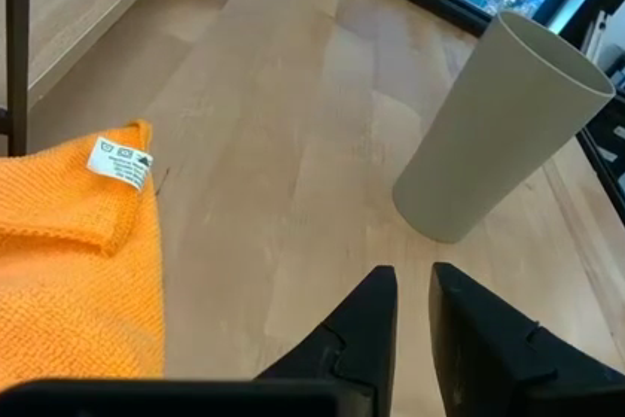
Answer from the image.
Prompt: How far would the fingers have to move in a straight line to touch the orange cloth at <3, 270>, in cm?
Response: Distance from the claw tips to the orange cloth at <3, 270> is estimated at 13.7cm.

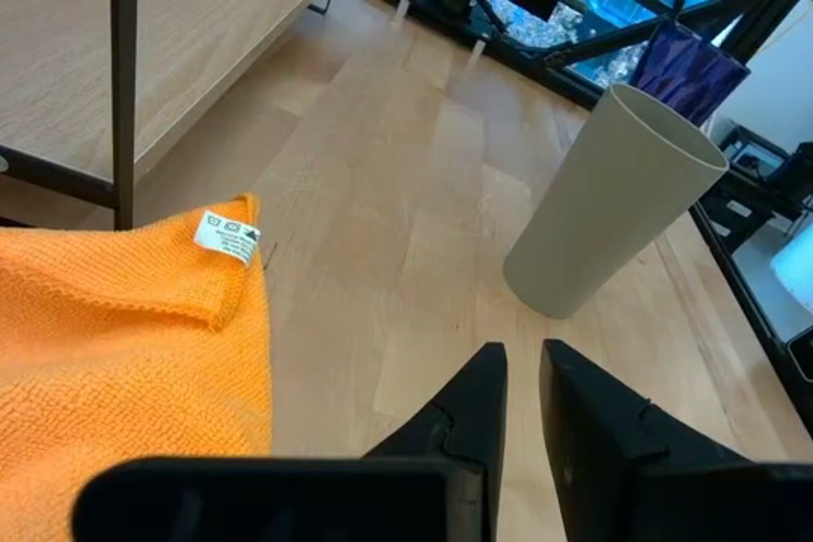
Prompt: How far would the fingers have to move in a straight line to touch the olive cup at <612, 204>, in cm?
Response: Distance from the claw tips to the olive cup at <612, 204> is estimated at 17.3cm.

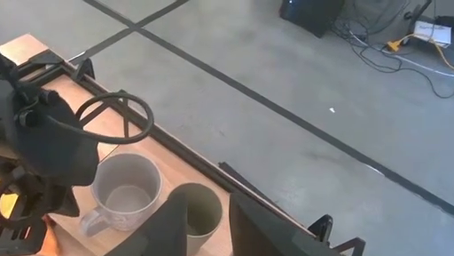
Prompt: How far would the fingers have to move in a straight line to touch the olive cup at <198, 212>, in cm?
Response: Distance from the claw tips to the olive cup at <198, 212> is estimated at 30.0cm.

